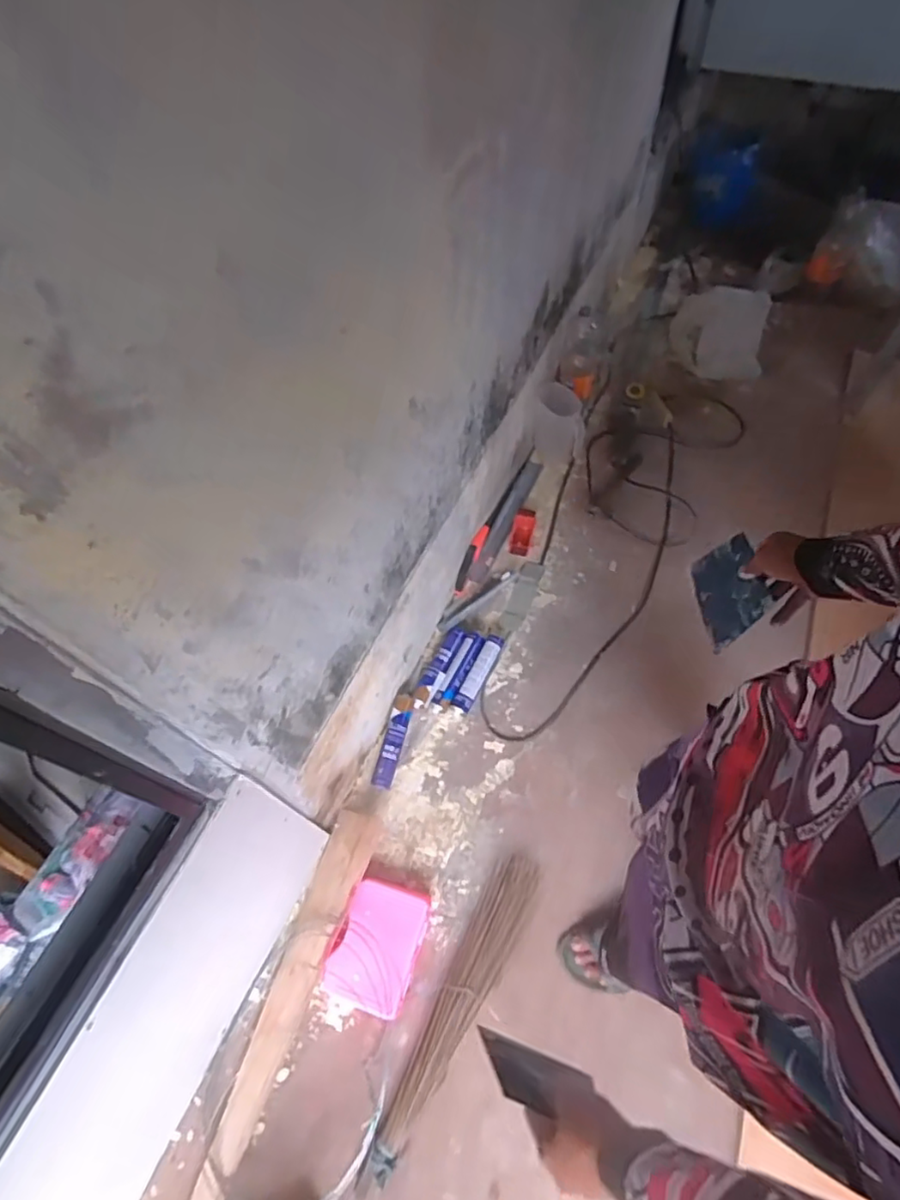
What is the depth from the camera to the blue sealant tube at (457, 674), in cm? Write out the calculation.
Edge pixels: (478, 632), (441, 706)
Real size across the line of sight ≈ 20.3 cm
Size in the image = √((478 - 441)² + (706 - 632)²) = 83 px
Focal length ≈ 610 px
Depth = focal length · real size / size in the image = 610 · 20.3 / 83 = 149.2 cm
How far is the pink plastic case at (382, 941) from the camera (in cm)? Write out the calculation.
Edge pixels: (400, 886), (355, 1009)
Real size across the line of sight ≈ 25.5 cm
Size in the image = √((400 - 355)² + (1009 - 886)²) = 131 px
Depth = focal length · real size / size in the image = 610 · 25.5 / 131 = 118.7 cm
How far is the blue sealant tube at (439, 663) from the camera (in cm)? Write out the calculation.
Edge pixels: (460, 629), (415, 705)
Real size across the line of sight ≈ 21.7 cm
Size in the image = √((460 - 415)² + (705 - 629)²) = 88 px
Depth = focal length · real size / size in the image = 610 · 21.7 / 88 = 150.4 cm
